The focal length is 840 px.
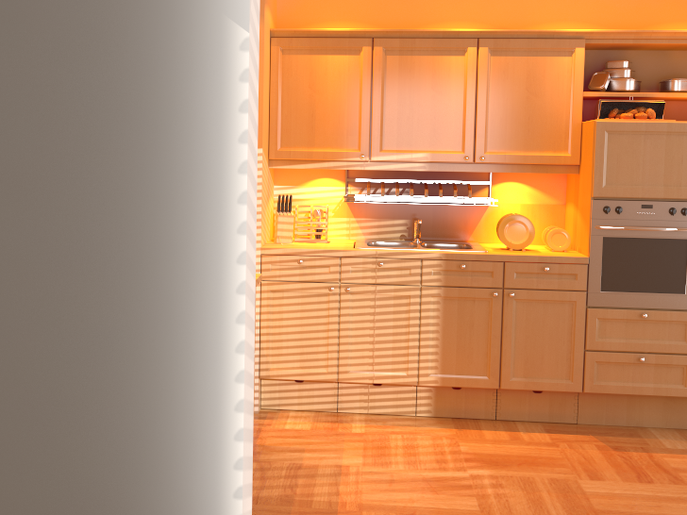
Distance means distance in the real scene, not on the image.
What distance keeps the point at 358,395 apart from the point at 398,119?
1618 millimetres

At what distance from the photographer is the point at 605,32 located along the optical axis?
15.6 ft

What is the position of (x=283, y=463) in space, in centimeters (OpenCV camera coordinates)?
(-29, 99, 407)

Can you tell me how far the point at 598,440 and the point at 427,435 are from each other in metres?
0.91

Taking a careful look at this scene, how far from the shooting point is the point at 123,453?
117 cm

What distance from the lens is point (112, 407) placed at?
1162 mm

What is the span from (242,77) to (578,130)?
13.3 ft

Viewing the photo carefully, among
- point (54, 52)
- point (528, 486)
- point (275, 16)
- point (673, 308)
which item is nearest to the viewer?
point (54, 52)

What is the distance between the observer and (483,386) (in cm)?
476

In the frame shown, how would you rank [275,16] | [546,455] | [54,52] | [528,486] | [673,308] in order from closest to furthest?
[54,52], [528,486], [546,455], [673,308], [275,16]

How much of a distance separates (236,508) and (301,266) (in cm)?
356

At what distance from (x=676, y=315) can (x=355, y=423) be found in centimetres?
184

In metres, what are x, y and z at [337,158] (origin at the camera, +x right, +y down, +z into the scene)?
(-0.04, -0.58, 4.90)

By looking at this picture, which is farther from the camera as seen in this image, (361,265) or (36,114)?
(361,265)

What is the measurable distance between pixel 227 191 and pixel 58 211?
0.24 meters

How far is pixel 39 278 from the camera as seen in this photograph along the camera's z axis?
1145 mm

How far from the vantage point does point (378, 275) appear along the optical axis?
471 centimetres

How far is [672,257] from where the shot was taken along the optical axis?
4648 mm

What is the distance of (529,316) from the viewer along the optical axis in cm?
472

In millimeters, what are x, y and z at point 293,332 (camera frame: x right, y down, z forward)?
(-289, 425, 4769)

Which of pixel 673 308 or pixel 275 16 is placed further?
pixel 275 16

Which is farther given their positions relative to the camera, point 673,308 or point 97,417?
point 673,308

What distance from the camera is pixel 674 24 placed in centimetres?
507
